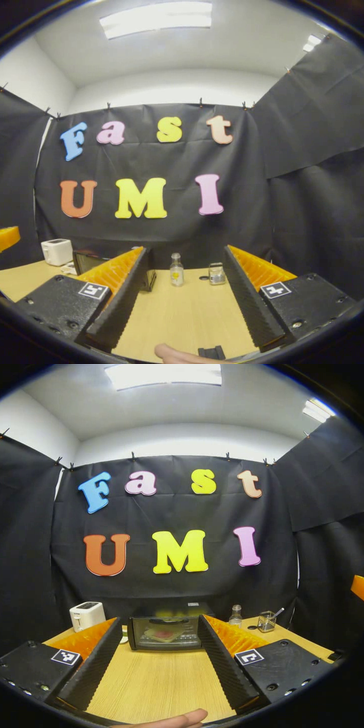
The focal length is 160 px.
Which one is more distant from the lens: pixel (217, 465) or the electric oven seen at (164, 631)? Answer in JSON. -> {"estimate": "pixel (217, 465)"}
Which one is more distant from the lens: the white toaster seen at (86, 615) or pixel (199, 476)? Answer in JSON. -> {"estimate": "pixel (199, 476)"}
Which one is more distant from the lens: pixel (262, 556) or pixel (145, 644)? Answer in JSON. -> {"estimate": "pixel (262, 556)"}
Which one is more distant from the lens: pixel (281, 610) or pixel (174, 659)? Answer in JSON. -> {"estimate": "pixel (281, 610)"}
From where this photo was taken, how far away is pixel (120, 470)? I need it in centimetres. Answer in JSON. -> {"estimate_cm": 102.5}
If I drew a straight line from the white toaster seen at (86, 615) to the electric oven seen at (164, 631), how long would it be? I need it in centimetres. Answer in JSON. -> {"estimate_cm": 37.4}
